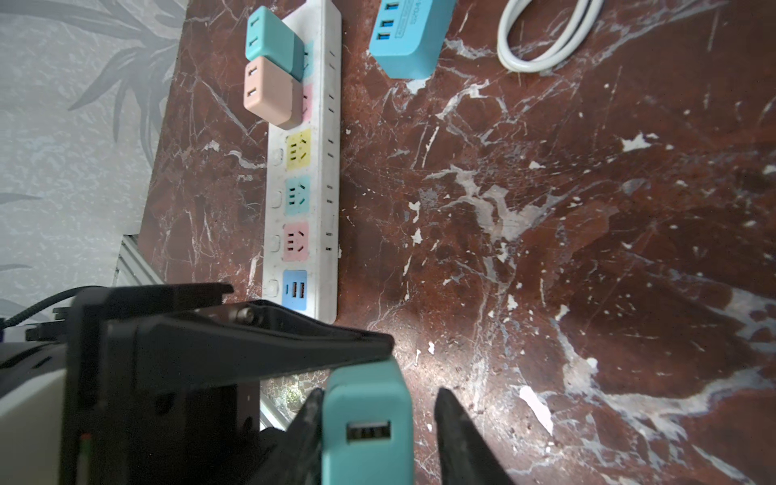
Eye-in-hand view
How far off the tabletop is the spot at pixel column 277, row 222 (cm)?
Its height is 3.1 centimeters.
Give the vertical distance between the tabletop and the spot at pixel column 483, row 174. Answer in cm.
Its height is 0.0 centimeters.
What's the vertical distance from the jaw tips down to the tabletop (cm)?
The tips are 12.5 centimeters up.
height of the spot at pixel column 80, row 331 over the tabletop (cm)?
It's 18.4 centimeters up.
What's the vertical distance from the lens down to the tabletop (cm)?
It's 20.7 centimeters up.
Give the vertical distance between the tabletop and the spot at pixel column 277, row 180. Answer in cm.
Its height is 3.1 centimeters.
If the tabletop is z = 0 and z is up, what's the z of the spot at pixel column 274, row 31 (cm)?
Its height is 6.6 centimeters.
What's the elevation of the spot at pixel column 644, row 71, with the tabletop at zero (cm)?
It's 0.0 centimeters up.
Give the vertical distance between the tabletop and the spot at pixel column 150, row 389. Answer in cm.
Its height is 17.1 centimeters.
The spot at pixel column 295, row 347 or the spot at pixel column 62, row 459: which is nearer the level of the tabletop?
The spot at pixel column 295, row 347 is lower.
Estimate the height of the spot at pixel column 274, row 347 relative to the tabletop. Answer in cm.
Its height is 14.8 centimeters.
